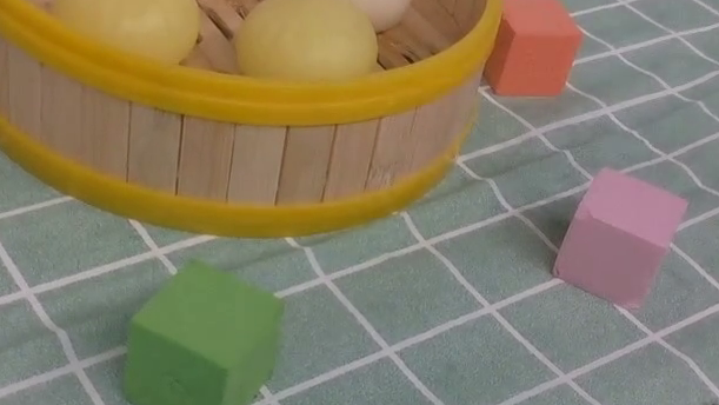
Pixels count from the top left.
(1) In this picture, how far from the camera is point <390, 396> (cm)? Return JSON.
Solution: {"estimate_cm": 34.8}
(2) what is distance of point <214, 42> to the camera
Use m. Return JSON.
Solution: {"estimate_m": 0.450}
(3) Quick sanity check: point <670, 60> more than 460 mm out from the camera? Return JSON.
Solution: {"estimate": true}
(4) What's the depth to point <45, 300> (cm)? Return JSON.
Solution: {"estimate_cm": 34.8}
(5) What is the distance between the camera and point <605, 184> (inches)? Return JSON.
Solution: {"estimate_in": 16.0}
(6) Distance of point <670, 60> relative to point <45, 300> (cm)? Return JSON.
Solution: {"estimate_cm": 36.8}
